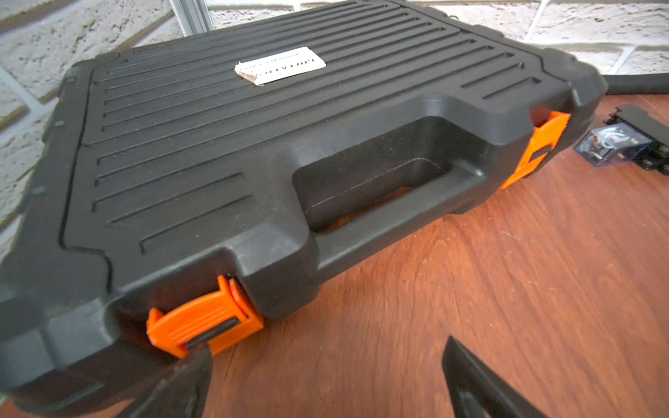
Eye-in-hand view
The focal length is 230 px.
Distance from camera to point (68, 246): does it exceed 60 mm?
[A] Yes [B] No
A
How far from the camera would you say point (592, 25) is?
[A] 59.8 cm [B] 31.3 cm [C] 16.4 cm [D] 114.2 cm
B
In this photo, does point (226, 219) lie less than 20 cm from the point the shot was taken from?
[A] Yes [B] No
A
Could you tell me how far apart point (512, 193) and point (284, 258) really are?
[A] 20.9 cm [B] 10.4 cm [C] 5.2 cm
A
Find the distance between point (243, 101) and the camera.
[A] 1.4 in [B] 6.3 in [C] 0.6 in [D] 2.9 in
B
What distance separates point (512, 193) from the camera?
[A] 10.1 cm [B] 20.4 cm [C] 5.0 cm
B
